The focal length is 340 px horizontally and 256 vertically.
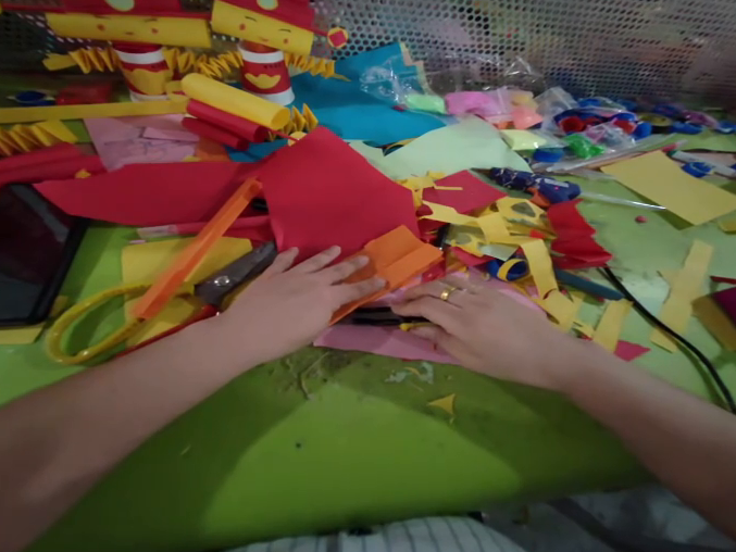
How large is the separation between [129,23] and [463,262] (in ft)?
1.527

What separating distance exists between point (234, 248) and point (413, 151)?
242mm

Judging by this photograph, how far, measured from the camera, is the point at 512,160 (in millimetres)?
413

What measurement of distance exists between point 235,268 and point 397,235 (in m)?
0.152

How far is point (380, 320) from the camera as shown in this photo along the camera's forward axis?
0.285 m

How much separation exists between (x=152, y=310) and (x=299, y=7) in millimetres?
440

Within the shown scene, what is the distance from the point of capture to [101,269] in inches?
10.75

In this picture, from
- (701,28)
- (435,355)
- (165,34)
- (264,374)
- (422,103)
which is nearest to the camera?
(264,374)

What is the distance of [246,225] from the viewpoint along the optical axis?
30.6 cm

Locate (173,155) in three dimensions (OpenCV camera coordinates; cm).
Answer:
(-21.3, -17.4, 34.5)

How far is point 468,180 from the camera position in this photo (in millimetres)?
385

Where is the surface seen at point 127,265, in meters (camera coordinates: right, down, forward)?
(-0.200, -0.012, 0.276)

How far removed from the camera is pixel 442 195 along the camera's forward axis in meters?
0.373

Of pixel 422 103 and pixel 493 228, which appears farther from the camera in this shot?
pixel 422 103

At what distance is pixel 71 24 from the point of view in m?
0.289

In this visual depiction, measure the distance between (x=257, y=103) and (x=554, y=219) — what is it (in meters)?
0.362

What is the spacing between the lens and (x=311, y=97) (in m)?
0.425

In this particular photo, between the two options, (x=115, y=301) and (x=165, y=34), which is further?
(x=165, y=34)

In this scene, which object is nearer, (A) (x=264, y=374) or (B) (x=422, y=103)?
(A) (x=264, y=374)

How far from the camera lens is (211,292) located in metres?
0.268

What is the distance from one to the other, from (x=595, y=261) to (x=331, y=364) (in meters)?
0.266

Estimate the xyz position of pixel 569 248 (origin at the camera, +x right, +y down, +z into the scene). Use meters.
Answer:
(0.188, -0.036, 0.326)

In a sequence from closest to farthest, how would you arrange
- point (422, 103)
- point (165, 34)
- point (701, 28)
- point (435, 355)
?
point (435, 355) → point (165, 34) → point (422, 103) → point (701, 28)
